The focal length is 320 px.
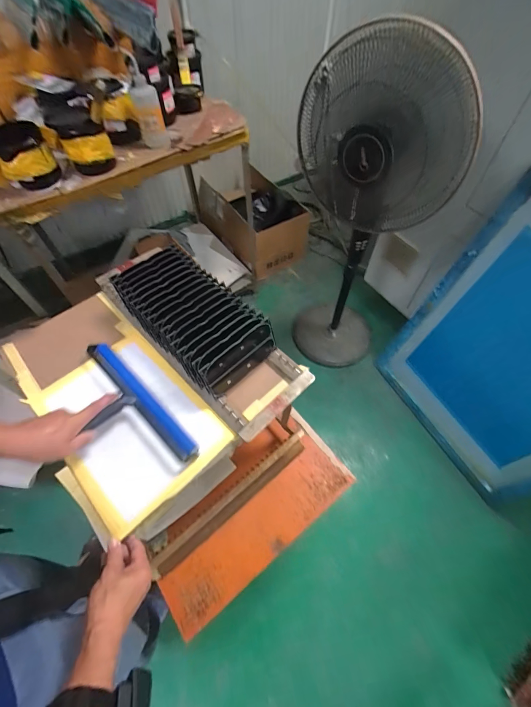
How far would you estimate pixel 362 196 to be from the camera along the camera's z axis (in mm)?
981

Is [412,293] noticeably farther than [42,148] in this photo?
Yes

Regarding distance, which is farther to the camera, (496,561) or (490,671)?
(496,561)

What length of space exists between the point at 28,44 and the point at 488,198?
1463mm

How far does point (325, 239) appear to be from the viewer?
2062 millimetres

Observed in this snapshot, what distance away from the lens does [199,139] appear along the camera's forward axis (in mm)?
1035

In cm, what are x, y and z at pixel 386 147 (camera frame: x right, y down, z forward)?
(28.6, -48.6, 74.5)

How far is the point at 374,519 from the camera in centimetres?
117.3

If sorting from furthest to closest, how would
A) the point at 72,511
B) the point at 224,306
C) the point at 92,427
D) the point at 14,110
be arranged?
the point at 72,511 → the point at 14,110 → the point at 224,306 → the point at 92,427

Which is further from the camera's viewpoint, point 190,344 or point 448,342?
point 448,342

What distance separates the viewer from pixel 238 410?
0.598 metres

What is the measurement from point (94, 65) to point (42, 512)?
5.143ft

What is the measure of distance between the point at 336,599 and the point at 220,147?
1540 millimetres

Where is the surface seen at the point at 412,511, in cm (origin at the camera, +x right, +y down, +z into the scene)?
(56.8, 60.9, 121.7)

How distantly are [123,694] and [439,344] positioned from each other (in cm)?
129.1

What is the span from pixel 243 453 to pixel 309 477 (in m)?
0.169

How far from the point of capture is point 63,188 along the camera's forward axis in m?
0.862

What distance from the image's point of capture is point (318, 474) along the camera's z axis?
76.4 centimetres

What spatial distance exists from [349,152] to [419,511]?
1.260 m

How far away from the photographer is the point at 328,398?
5.170 feet

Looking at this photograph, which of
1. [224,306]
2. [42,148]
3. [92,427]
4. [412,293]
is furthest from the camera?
[412,293]

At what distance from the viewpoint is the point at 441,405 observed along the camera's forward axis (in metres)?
1.289

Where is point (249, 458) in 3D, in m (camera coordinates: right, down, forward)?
(-0.039, 0.263, 0.788)
